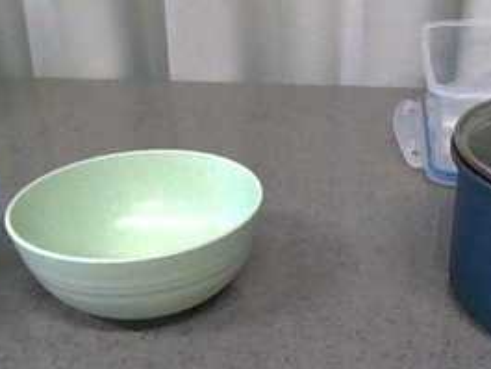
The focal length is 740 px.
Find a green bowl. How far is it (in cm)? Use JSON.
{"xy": [134, 232], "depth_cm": 45.0}
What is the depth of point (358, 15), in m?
0.726
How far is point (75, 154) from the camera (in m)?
0.602
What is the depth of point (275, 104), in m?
0.708
